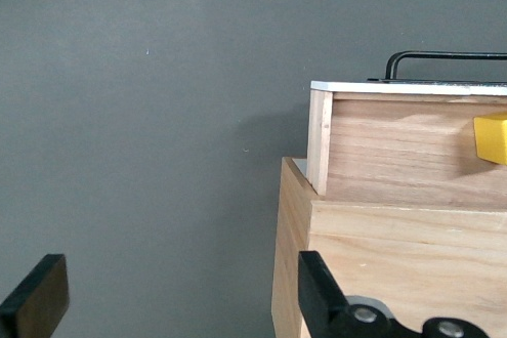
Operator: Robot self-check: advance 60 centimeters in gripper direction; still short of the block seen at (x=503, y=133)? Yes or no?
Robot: no
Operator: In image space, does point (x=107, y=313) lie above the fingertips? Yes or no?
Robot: no
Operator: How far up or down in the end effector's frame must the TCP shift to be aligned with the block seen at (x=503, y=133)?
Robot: up 3.4 centimeters
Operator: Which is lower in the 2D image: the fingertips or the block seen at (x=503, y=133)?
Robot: the fingertips
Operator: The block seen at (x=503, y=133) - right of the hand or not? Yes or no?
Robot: yes
